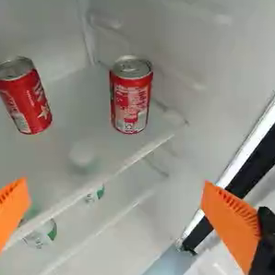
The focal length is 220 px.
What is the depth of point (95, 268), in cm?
54.6
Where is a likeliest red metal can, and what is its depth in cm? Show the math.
Pixel: (130, 96)
Edge pixels: (131, 55), (131, 134)
Apparent span = 134 - 55 = 79 px
Actual span ≈ 11.1 cm
Depth = focal length * actual span / apparent span = 220 * 11.1 / 79 = 30.9 cm
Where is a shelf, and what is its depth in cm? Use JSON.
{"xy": [67, 127], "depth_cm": 35.7}
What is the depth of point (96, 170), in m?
0.305
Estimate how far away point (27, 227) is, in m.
0.255
